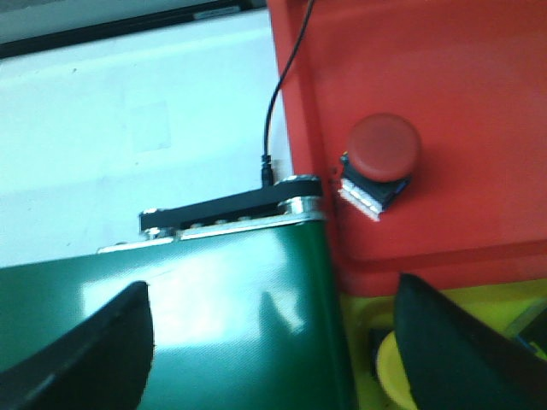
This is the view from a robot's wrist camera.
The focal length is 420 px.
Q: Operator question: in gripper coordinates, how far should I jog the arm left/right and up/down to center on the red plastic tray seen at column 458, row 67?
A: Move the gripper 13.1 cm to the right and 4.9 cm up.
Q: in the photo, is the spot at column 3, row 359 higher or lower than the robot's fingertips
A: The spot at column 3, row 359 is lower in the photo.
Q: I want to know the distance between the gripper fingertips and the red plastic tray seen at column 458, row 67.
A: Around 26.3 cm, I'd say.
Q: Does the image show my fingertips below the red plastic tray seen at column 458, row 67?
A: Yes.
